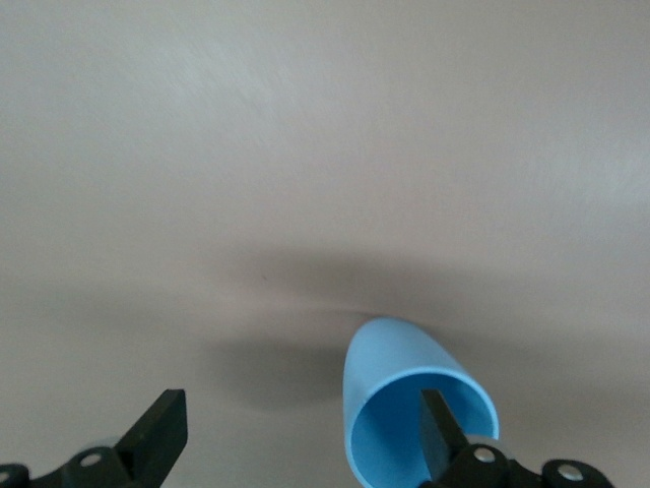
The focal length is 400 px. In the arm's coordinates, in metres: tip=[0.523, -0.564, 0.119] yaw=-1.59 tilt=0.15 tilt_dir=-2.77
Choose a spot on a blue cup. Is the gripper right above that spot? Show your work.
Blue cup: pixel (393, 361)
Spot straight below the gripper: (304, 296)
Offset right in the image ≈ 0.047 m
Offset up in the image ≈ -0.007 m
Image right, in the arm's axes = (cos(yaw), sin(yaw)) = (cos(-1.59), sin(-1.59)) = (-0.019, -1.000)
Image up, in the arm's axes = (-sin(yaw), cos(yaw)) = (1.000, -0.019)
Move = offset right * image right + offset up * image up = 0.047 * (-0.019, -1.000) + (-0.007) * (1.000, -0.019) = (-0.008, -0.047) m
Goal = tip + move = (0.523, -0.564) + (-0.008, -0.047) = (0.515, -0.611) m
Distance to move = sqrt((-0.008)^2 + (-0.047)^2) = 0.048 m
Lined up (within 0.02 m)? 0.048 >= 0.02, so no
